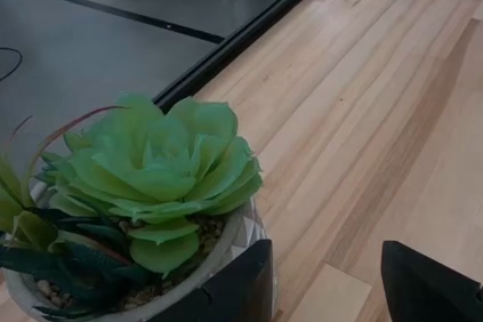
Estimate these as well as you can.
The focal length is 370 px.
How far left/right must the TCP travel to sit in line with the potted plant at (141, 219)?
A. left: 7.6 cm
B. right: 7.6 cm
A.
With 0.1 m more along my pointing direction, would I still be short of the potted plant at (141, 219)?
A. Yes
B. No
B.
